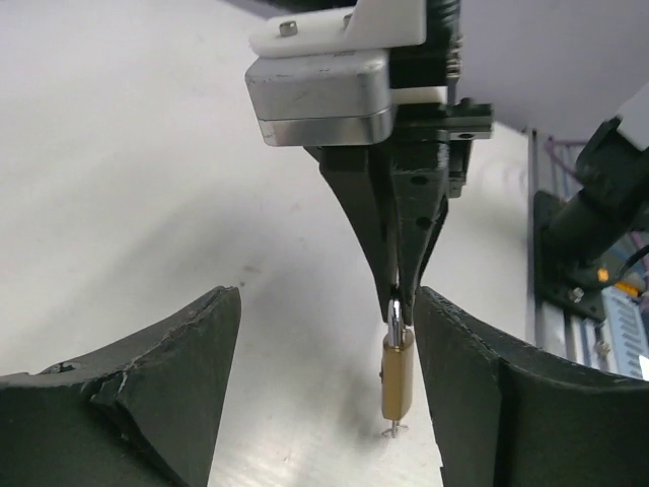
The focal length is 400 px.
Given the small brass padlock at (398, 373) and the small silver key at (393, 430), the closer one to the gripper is the small brass padlock.
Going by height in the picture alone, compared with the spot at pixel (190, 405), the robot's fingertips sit higher.
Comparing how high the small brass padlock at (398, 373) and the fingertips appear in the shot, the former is lower.
